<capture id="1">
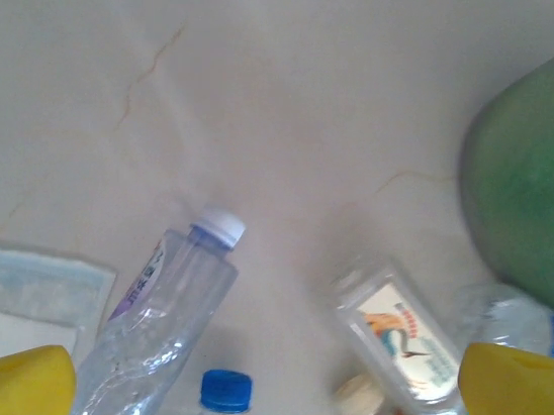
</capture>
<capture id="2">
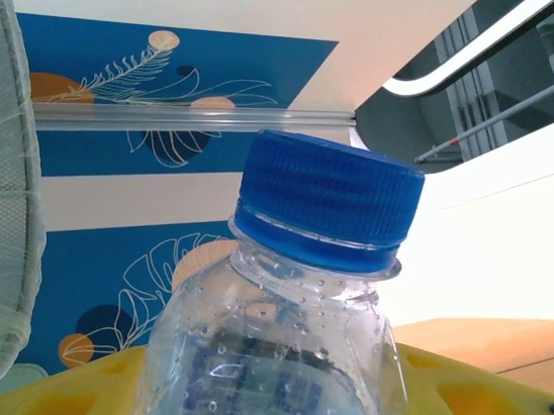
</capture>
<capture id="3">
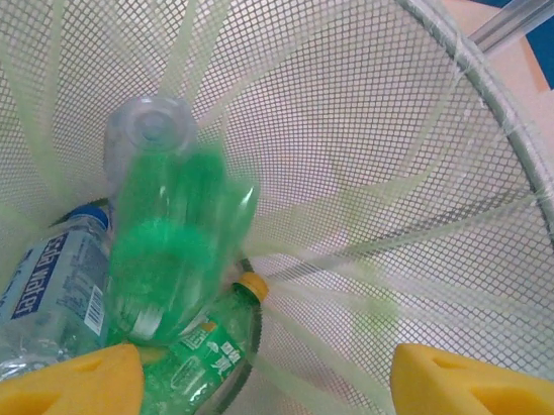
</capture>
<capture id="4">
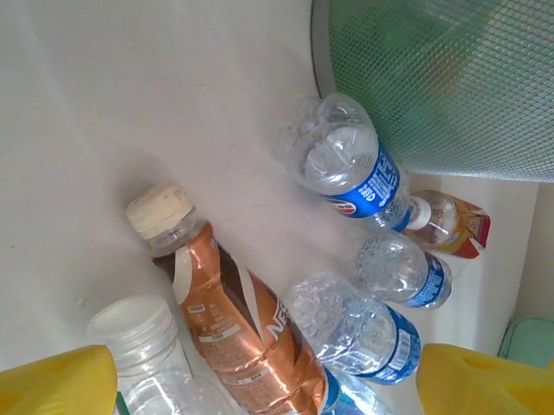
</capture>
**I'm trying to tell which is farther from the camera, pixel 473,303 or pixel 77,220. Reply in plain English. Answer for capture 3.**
Pixel 77,220 lies farther out.

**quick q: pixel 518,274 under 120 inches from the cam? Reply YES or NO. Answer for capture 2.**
YES

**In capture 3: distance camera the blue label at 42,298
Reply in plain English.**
8.5 inches or so.

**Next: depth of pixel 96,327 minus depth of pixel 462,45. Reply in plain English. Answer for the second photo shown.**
Close to -56.0 inches.

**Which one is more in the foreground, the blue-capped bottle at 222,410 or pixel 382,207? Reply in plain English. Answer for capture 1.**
It's the blue-capped bottle at 222,410.

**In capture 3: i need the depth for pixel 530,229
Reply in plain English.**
It's roughly 7.3 inches from the lens.

